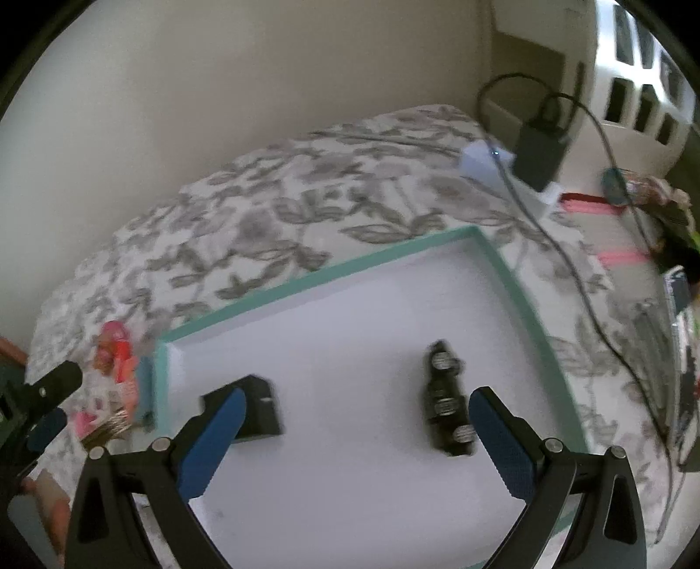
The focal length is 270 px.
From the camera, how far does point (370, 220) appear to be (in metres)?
0.249

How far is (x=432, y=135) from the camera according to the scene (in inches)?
12.03

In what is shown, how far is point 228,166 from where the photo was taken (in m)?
0.360

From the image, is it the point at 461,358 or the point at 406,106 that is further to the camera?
the point at 406,106

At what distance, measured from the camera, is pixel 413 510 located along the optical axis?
136mm

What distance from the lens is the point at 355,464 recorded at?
157 millimetres

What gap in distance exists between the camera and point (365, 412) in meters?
0.172

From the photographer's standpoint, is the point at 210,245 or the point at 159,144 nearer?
the point at 210,245

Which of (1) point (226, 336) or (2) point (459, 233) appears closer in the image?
(2) point (459, 233)

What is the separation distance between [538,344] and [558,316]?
1.98 inches

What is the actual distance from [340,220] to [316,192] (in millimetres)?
52

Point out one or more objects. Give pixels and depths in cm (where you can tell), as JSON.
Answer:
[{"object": "cable", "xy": [557, 249]}, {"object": "black block", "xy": [263, 412], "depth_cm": 15.5}]

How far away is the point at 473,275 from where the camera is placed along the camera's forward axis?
0.660 ft

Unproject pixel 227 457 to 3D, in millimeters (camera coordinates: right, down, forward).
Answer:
(-99, 116, 170)

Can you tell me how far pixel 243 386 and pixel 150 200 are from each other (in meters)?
0.477

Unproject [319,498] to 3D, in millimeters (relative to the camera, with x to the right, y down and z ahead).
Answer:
(-24, 129, 149)

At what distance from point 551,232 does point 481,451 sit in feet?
0.705

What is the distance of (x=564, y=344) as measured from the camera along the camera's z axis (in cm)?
16.5
